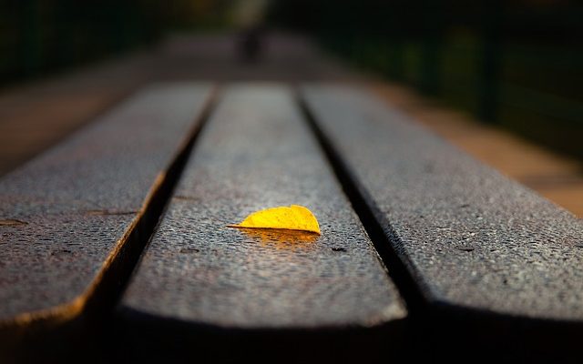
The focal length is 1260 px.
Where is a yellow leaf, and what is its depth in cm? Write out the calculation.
Location: (281, 219)
Endpoints: (229, 225), (317, 220)
Span in the image = sqrt((317 - 229)**2 + (225 - 220)**2) = 88 px
Physical span ~ 4.2 cm
Distance = focal length * physical span / span in the image = 1260 * 4.2 / 88 = 60.1 cm
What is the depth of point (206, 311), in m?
0.466
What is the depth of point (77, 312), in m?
0.466
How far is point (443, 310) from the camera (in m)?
0.476
